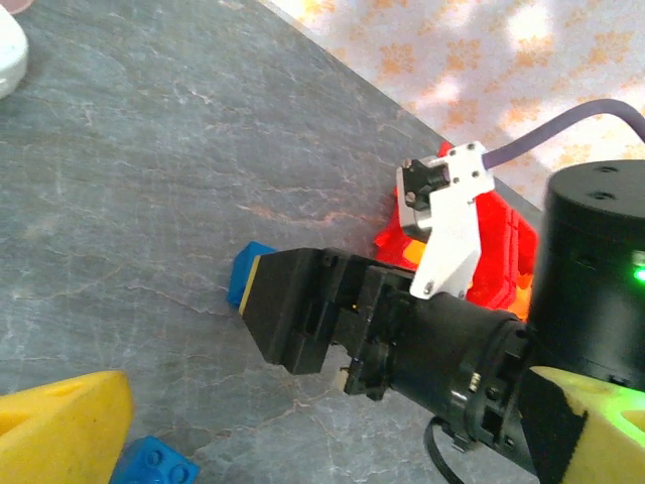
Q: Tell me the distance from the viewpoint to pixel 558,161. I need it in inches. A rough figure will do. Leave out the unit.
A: 27
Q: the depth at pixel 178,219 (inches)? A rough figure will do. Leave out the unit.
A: 12
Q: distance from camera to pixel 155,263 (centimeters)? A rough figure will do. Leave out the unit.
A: 28
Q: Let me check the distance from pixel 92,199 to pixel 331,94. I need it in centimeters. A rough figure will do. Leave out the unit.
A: 33
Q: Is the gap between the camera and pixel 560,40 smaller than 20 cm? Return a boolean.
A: false
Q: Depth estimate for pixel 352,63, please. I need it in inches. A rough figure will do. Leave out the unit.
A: 23
